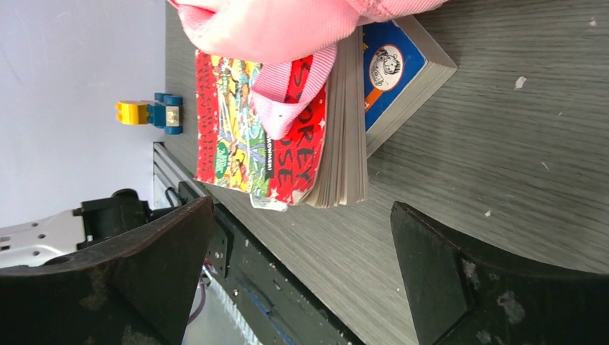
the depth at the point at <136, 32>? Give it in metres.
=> About 0.584 m from the camera.
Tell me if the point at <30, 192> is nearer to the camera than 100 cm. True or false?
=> true
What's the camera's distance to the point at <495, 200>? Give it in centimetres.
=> The camera is 14.8 cm from the point at <495, 200>.
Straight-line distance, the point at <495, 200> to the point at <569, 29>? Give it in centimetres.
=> 7.6 cm
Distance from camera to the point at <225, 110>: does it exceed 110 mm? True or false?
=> true
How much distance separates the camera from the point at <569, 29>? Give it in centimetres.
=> Roughly 12.2 cm.
